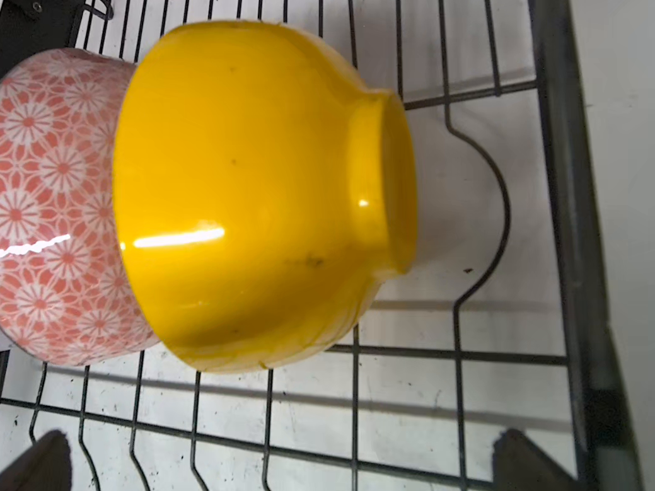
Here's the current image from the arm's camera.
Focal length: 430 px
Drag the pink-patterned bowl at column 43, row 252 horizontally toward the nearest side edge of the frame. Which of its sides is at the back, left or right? Right
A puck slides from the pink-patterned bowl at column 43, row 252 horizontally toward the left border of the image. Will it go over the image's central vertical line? No
